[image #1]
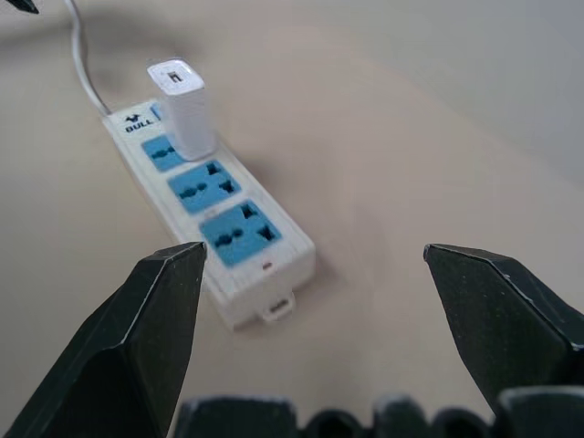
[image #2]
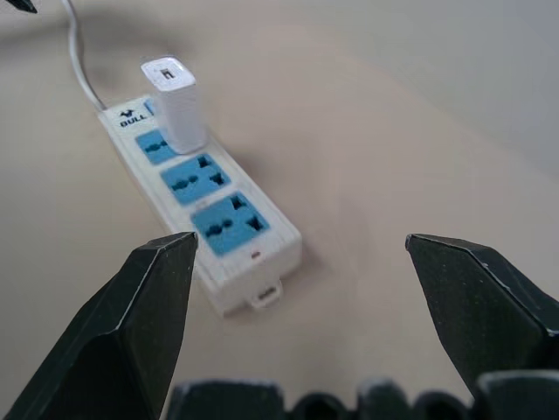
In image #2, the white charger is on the left.
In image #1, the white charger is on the left.
